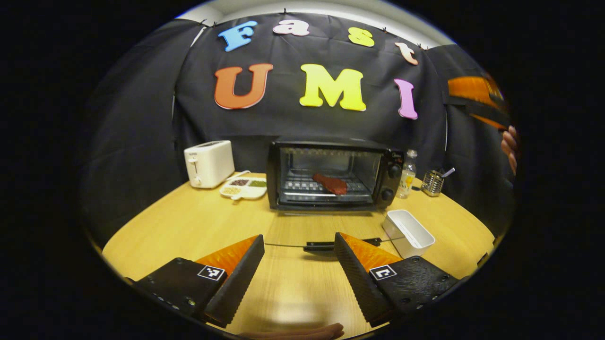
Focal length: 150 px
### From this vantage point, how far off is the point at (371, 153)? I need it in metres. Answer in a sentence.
Looking through the camera, the point at (371, 153) is about 0.318 m away.

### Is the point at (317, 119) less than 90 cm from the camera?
Yes

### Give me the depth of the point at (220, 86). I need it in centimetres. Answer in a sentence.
In this image, the depth of the point at (220, 86) is roughly 56.2 cm.

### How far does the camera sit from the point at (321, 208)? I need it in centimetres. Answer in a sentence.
Along the camera's viewing axis, the point at (321, 208) is 37.1 cm out.

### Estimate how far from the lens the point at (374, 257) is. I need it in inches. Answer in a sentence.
The distance from the camera to the point at (374, 257) is 3.4 in.

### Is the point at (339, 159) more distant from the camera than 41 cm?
Yes

